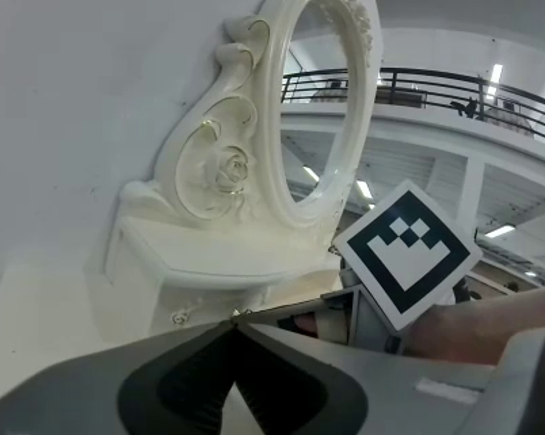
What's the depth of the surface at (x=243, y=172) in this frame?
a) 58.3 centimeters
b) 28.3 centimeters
b
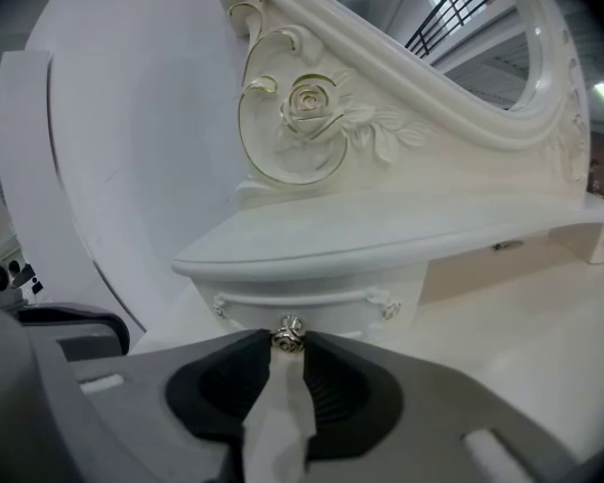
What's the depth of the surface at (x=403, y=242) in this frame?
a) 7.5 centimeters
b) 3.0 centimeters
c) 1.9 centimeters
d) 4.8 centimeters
a
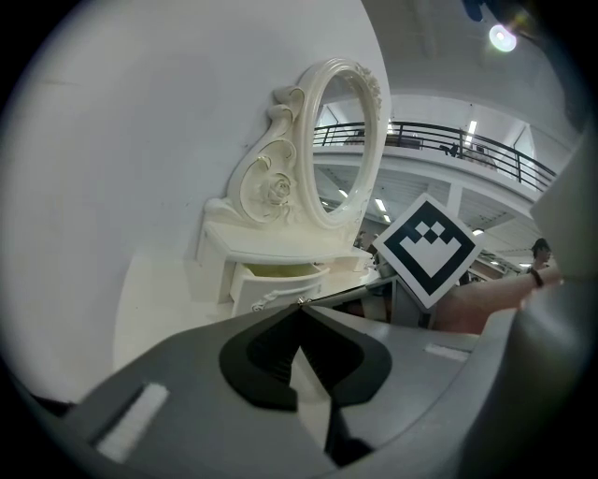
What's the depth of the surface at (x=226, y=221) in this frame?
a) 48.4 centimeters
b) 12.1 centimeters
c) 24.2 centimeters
c
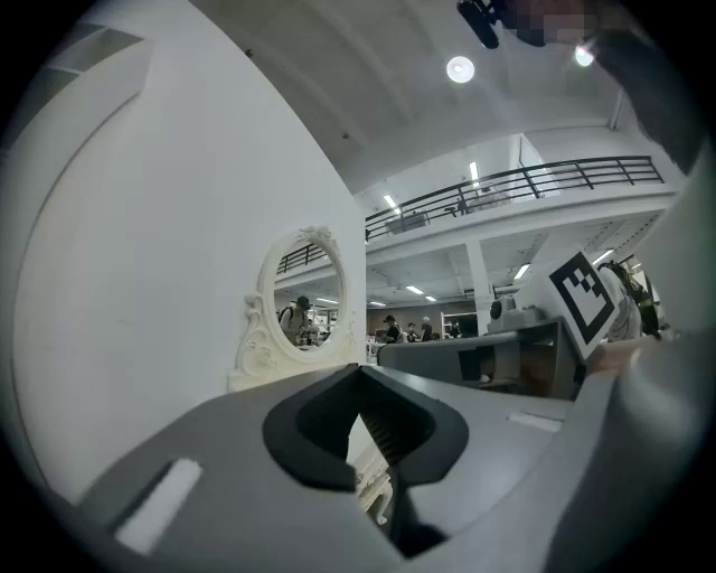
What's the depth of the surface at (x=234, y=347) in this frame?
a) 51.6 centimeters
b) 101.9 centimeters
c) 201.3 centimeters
a
